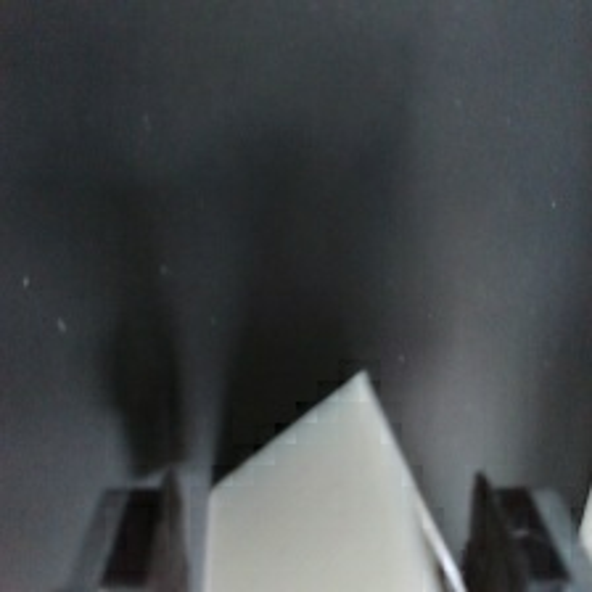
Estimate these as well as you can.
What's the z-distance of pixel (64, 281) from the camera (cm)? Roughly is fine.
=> 8 cm
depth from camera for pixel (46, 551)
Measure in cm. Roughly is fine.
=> 9 cm
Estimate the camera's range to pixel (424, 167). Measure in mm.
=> 79 mm
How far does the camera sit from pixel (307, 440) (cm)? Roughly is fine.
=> 8 cm
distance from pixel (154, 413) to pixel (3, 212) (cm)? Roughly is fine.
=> 3 cm
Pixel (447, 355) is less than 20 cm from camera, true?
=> yes
